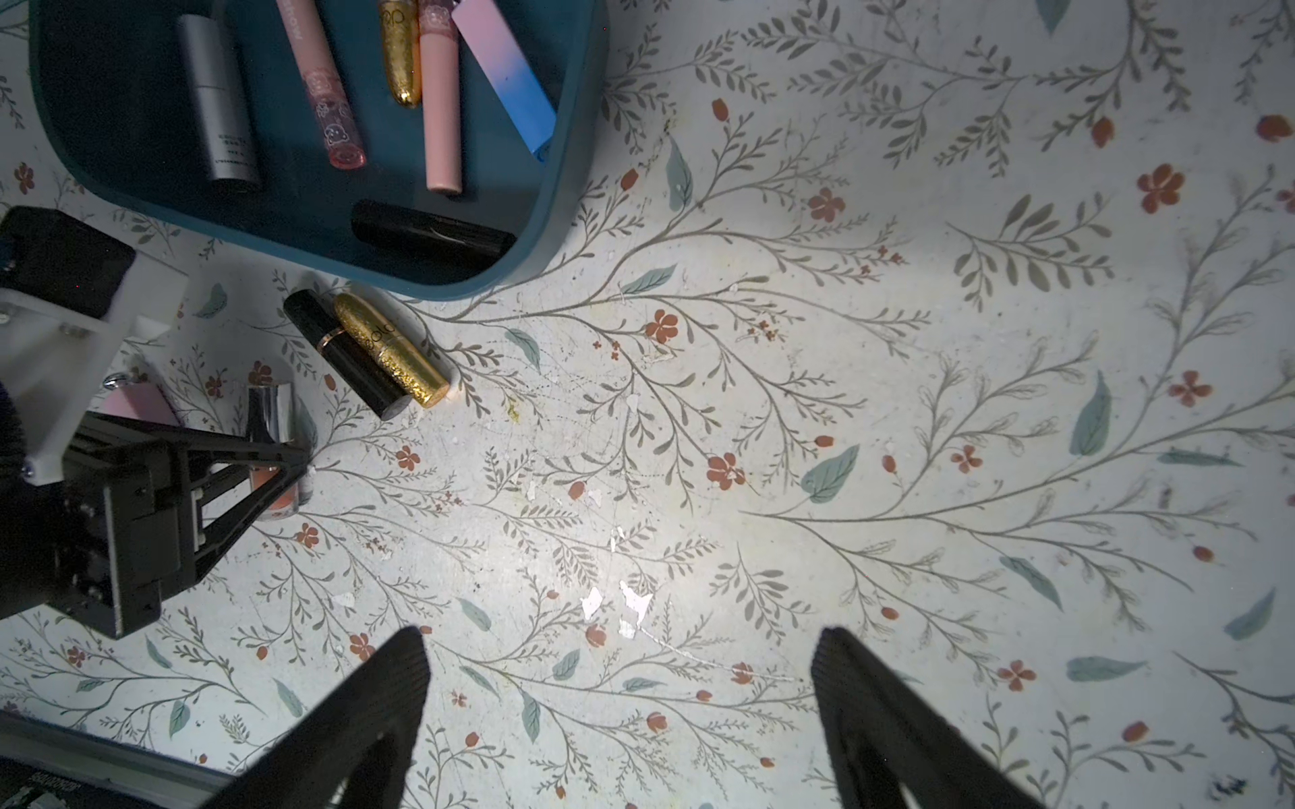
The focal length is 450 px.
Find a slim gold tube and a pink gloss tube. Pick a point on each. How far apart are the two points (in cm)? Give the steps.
Slim gold tube: at (375, 332), depth ~ 23.7 cm
Pink gloss tube: at (307, 43), depth ~ 22.0 cm
Gap in the image plane ~ 13.1 cm
Depth gap = 23.7 - 22.0 = 1.7 cm
Distance = sqrt(gap in the image plane**2 + depth gap**2) = sqrt(13.1**2 + 1.7**2) = 13.2 cm
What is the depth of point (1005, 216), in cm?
19.7
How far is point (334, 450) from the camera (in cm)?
27.2
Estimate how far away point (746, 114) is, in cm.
21.0
